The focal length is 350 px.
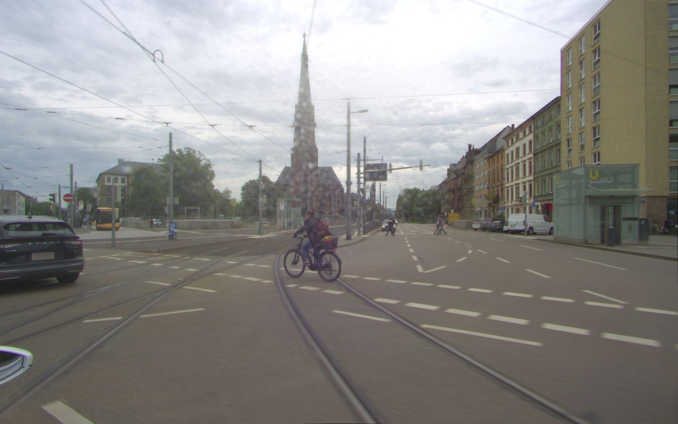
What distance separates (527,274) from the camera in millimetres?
9198

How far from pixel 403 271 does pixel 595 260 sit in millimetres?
7849

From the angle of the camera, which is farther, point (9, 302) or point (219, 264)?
point (219, 264)

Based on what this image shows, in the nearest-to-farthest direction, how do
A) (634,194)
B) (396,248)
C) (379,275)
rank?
(379,275) → (396,248) → (634,194)

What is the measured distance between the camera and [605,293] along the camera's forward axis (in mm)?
6736

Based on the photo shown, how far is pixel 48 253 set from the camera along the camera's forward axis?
7.26 m

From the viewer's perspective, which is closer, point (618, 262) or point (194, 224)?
point (618, 262)

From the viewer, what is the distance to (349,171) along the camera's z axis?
2364 cm

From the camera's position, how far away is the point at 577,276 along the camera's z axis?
29.6 feet

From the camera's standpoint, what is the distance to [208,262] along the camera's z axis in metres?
12.2

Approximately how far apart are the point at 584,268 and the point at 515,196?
57.9 metres

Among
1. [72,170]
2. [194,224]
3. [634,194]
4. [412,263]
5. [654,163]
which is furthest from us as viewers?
[194,224]

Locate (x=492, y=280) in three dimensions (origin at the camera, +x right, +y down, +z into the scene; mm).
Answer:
(3632, 1423, 8254)

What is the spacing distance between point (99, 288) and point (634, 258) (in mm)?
17832

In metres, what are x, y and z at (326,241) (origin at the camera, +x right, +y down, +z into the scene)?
(-0.30, 0.54, 8.37)

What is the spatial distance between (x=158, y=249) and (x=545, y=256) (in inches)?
666

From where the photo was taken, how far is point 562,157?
45077mm

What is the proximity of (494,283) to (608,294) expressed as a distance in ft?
6.80

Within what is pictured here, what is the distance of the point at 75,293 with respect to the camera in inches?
282

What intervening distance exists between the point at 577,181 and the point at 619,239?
370 centimetres

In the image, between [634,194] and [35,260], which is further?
[634,194]

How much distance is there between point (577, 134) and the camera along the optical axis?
41.3m

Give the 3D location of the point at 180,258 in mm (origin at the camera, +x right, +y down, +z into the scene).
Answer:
(-6117, 1489, 13389)
